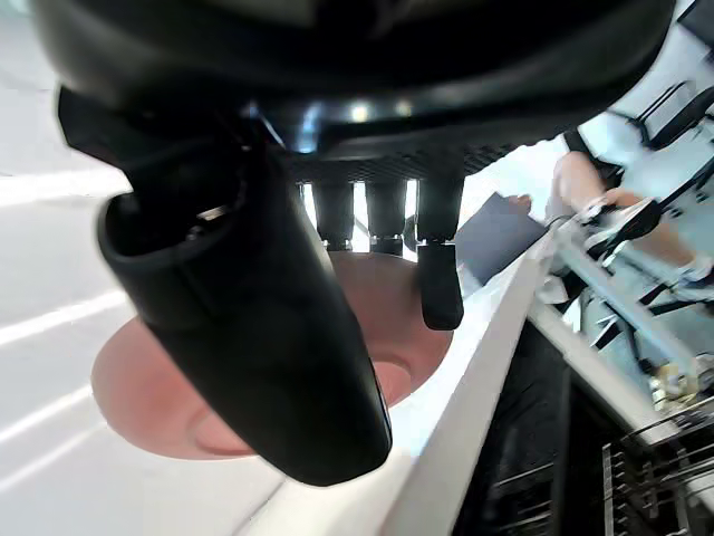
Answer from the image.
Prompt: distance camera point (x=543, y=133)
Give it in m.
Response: 0.066 m

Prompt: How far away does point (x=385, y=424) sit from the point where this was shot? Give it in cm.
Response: 9.0 cm

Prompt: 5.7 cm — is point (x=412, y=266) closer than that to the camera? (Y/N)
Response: N

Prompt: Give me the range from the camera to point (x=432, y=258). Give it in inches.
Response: 5.6 in

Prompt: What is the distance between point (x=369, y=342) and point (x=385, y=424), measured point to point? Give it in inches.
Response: 1.9 in

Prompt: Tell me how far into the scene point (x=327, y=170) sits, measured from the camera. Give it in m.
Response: 0.106 m

